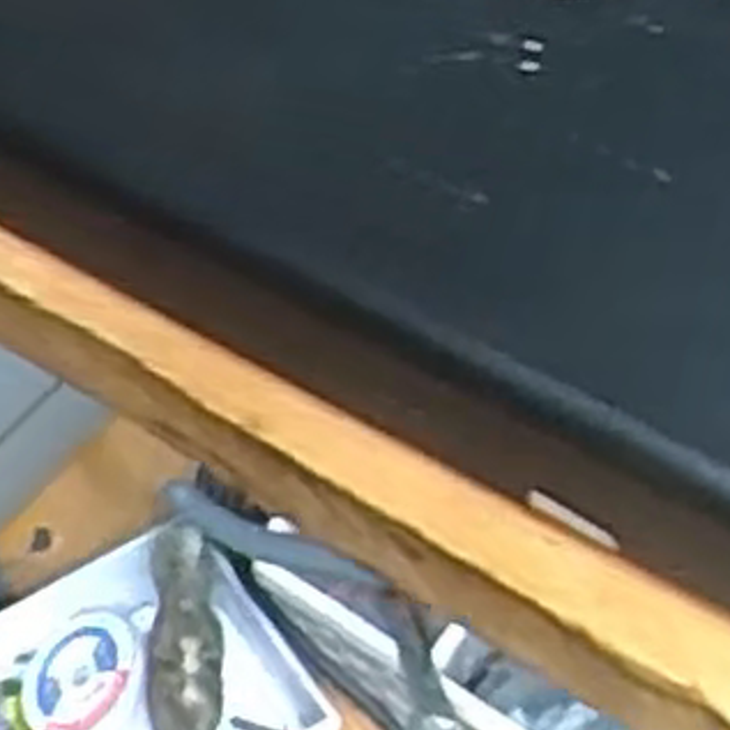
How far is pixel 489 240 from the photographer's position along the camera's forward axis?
0.191 m

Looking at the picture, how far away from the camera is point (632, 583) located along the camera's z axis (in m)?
0.186

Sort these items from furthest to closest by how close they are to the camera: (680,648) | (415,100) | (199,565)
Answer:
(199,565)
(415,100)
(680,648)

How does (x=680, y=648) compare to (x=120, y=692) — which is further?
(x=120, y=692)

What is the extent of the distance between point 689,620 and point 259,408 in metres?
0.058

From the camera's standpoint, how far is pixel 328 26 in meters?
0.211

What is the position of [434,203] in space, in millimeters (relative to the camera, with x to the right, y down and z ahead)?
(8, -19, 193)

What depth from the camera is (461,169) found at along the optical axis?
0.195 metres

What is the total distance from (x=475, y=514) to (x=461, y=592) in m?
0.011

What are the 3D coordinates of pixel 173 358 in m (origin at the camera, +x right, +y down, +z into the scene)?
(-0.024, -0.001, 0.206)

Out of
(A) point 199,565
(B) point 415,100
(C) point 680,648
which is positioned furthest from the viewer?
(A) point 199,565

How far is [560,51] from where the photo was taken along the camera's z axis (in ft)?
0.677

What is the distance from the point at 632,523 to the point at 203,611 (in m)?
0.404

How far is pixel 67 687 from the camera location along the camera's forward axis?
1.918ft

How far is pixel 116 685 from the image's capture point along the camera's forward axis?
1.906ft

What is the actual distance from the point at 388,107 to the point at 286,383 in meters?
0.037

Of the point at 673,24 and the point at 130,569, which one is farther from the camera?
the point at 130,569

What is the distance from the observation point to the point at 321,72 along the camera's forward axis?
0.207 metres

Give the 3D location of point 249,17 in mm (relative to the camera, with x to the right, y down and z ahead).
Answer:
(-15, -45, 211)

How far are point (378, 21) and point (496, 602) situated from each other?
0.249 ft

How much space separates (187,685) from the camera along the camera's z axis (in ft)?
1.870

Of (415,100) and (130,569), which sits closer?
(415,100)
